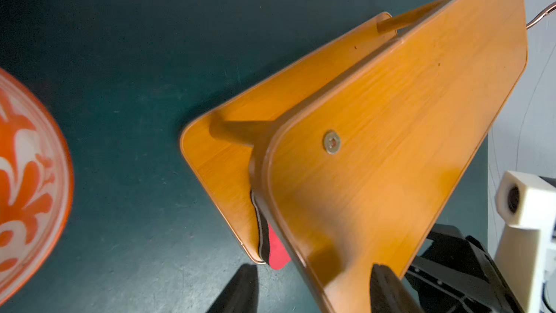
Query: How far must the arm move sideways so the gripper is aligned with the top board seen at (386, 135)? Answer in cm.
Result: Just about 3.1 cm to the right.
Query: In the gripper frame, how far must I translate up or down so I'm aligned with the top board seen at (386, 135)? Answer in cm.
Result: Offset is 4.0 cm up.
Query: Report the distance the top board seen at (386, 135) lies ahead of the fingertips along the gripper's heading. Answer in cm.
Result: 3.5 cm.
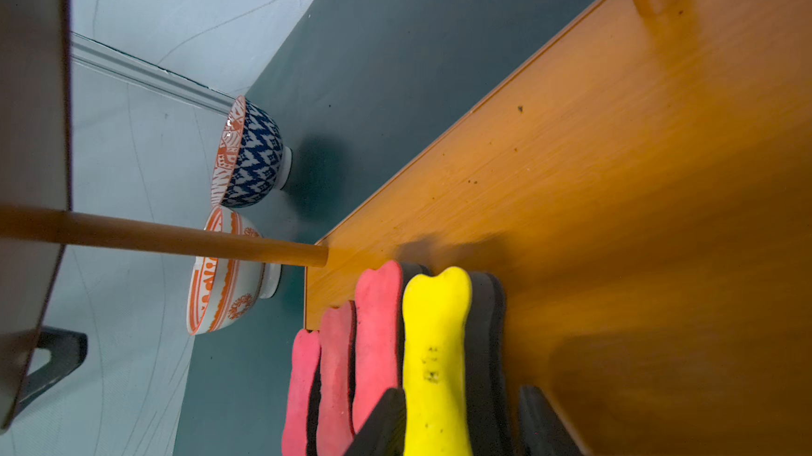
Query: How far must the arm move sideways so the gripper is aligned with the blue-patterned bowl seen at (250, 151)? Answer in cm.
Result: Just about 19.7 cm to the left.
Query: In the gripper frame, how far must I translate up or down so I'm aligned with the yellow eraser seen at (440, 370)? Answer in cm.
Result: Offset is 0.5 cm up.
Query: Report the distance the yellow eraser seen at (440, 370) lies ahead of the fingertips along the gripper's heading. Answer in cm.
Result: 1.1 cm.
